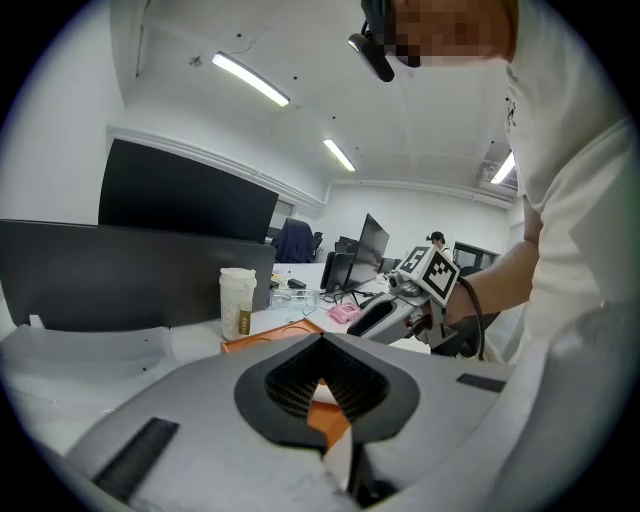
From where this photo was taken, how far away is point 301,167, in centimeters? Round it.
379 cm
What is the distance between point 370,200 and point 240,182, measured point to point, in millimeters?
4064 mm
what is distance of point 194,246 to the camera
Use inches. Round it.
12 in
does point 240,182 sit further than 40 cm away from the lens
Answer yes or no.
yes
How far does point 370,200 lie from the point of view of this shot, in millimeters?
3941 mm
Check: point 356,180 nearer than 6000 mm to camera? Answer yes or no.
yes
